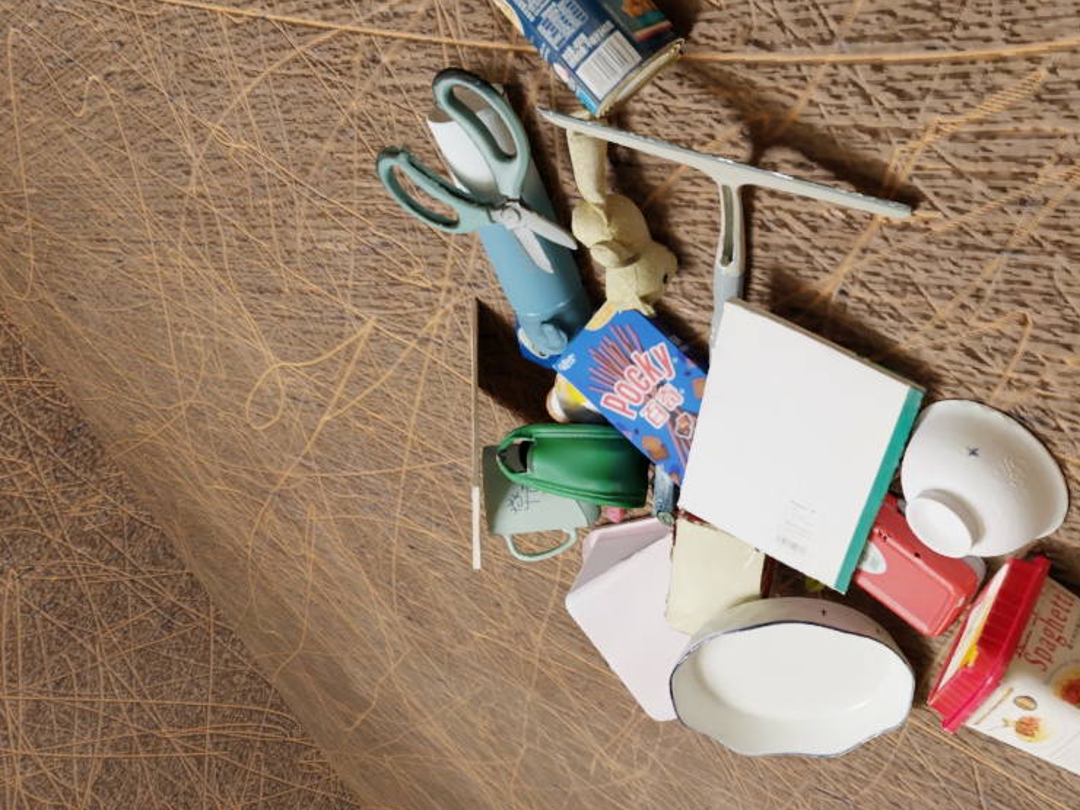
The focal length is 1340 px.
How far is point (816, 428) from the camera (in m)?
0.959
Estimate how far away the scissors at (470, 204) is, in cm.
97.5
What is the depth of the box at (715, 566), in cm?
113.3
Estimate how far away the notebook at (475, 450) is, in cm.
125.0
